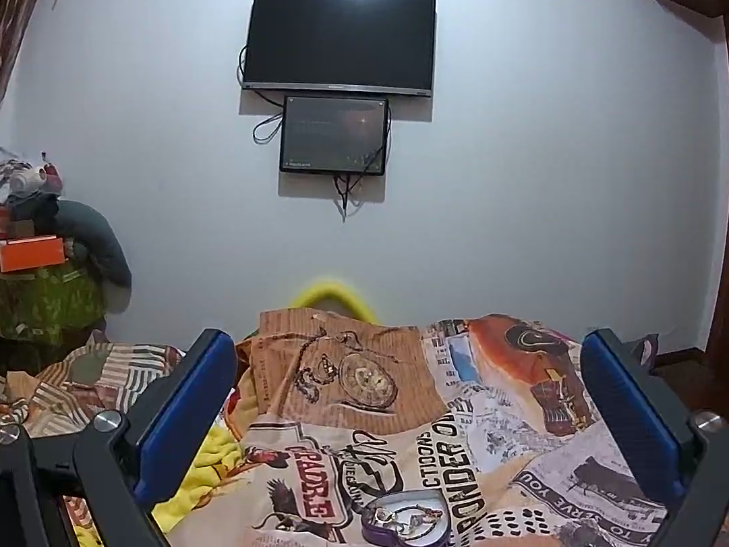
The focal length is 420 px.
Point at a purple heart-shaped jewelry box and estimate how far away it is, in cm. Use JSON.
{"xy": [406, 521], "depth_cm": 37.1}
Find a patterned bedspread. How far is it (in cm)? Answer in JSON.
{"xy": [496, 456], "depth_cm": 51.0}
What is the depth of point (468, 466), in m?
0.495
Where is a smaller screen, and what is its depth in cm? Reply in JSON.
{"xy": [335, 133], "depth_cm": 151.2}
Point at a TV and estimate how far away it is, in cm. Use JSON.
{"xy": [338, 41], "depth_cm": 148.4}
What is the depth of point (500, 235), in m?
1.718
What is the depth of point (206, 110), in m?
1.498
